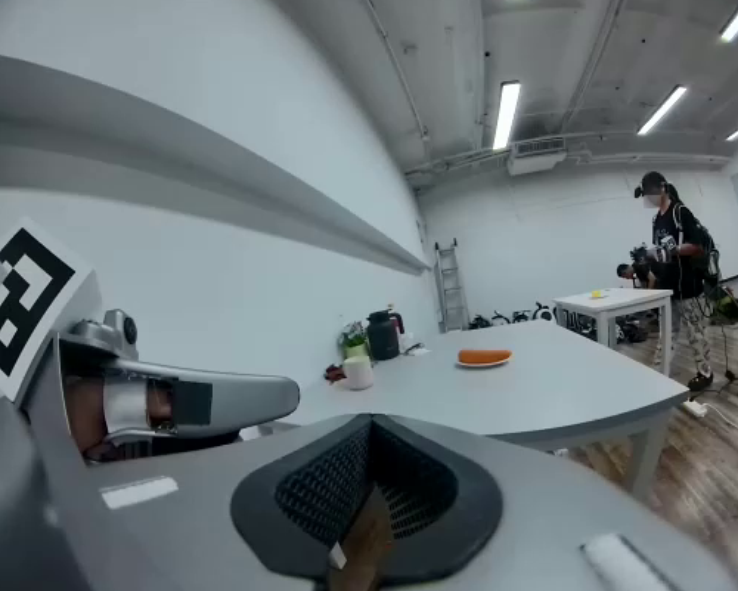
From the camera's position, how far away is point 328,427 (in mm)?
91

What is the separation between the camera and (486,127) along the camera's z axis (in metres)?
2.604

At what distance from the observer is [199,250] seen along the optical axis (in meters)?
0.484

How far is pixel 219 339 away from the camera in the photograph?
497mm

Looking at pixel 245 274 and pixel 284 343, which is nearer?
pixel 245 274

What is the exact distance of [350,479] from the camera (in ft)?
0.262

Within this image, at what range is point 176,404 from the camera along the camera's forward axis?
0.079 meters

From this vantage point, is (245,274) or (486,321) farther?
(486,321)

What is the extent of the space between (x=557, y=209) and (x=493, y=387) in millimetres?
4232

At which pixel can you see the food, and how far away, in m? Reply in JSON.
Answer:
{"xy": [484, 356], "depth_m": 0.621}

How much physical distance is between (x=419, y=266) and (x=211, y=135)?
297.8 cm

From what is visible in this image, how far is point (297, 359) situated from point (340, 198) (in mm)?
693

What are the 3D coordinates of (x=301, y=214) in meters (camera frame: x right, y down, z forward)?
(-0.294, -0.352, 0.924)

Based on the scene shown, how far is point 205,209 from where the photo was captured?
20.02 inches

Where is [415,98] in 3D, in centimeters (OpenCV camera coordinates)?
(51.7, -224.5, 202.6)

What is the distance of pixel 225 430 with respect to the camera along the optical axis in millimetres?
96

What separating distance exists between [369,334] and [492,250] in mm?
3435

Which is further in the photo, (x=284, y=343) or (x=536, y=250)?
(x=536, y=250)
